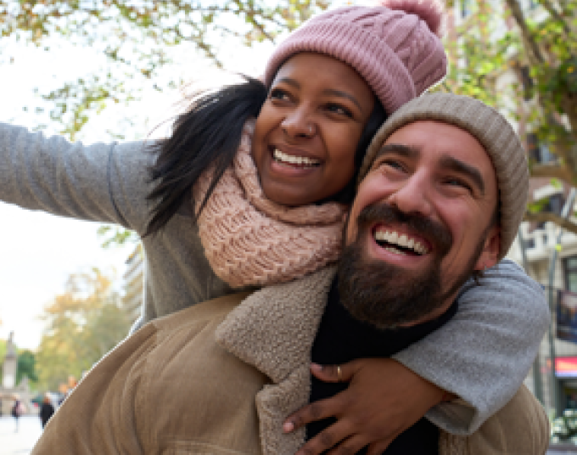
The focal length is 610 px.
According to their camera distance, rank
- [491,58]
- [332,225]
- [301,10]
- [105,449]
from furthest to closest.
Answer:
1. [491,58]
2. [301,10]
3. [332,225]
4. [105,449]

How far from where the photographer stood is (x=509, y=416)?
99.0 inches

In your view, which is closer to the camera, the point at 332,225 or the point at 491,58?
the point at 332,225

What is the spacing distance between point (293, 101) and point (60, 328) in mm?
52860

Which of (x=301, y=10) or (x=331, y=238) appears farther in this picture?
(x=301, y=10)

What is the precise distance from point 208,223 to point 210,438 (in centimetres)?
83

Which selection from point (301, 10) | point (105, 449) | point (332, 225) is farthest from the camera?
point (301, 10)

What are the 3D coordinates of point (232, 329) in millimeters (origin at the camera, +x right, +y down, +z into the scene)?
(-209, 378, 2260)

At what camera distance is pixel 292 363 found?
7.54 ft

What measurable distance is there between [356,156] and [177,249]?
35.3 inches

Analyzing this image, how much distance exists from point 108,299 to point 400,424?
45.1 metres

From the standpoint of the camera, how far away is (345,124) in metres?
2.65

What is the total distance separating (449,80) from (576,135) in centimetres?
358

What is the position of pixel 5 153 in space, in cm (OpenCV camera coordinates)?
(-114, -30, 246)

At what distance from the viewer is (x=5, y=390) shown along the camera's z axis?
135 ft

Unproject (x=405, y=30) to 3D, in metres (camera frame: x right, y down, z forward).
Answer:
(0.54, -0.92, 2.84)

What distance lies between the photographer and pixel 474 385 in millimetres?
2242

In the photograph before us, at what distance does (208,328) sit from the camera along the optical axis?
241 centimetres

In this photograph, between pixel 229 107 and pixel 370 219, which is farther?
pixel 229 107

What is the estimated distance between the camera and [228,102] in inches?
110

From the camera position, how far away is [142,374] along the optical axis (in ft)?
7.55

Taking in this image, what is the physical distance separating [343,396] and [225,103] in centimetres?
138

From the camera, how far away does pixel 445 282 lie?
2346mm
